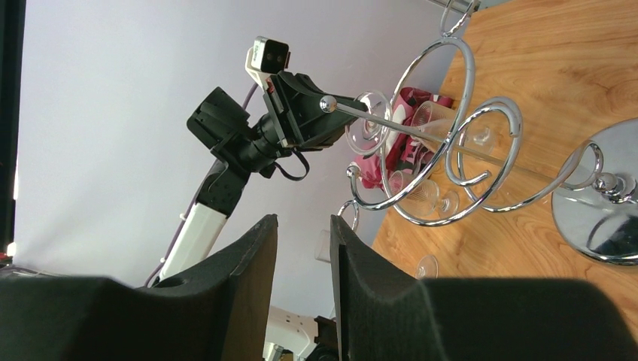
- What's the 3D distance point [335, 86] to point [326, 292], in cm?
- 61.1 cm.
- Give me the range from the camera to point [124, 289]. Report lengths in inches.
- 1.5 in.
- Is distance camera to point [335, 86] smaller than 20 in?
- Nope.
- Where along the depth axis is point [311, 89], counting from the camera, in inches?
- 15.4 in.
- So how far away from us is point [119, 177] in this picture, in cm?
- 83.5 cm.
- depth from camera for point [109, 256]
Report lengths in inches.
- 35.6 in.
